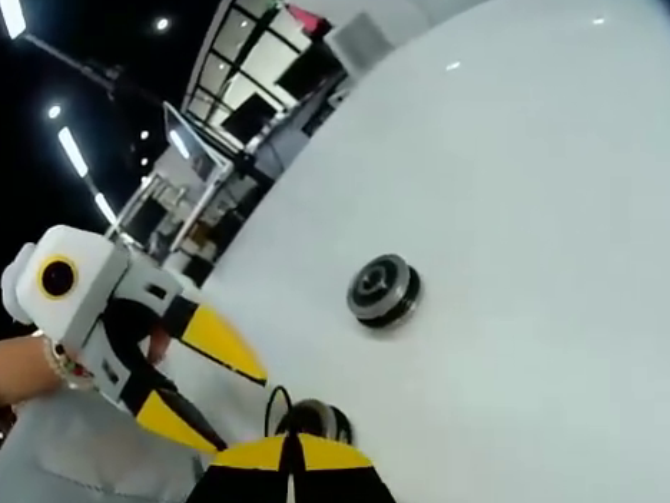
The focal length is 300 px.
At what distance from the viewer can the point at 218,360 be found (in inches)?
4.84

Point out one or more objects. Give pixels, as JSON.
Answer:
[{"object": "thin black rubber ring", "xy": [268, 409]}]

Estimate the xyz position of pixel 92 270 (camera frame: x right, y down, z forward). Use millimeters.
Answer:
(-146, 7, 140)

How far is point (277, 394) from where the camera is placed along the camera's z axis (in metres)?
0.189

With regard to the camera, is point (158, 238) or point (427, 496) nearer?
point (427, 496)

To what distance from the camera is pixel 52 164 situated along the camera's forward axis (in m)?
2.188

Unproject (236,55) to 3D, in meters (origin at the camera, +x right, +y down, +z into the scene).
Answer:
(-1.132, -2.573, 3.152)

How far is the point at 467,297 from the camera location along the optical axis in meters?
0.141

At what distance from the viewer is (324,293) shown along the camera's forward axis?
0.780 feet

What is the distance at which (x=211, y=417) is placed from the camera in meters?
0.228

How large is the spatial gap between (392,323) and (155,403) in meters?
0.133

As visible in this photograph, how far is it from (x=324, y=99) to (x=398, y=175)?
202.9 centimetres

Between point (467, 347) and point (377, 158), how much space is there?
269mm

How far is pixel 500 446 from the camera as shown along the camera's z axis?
0.082 m

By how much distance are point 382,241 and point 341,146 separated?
0.315 metres

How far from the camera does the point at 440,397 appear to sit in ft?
0.376

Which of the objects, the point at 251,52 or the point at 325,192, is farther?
the point at 251,52

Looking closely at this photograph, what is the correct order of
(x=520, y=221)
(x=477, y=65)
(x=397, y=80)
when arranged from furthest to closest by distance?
(x=397, y=80) > (x=477, y=65) > (x=520, y=221)
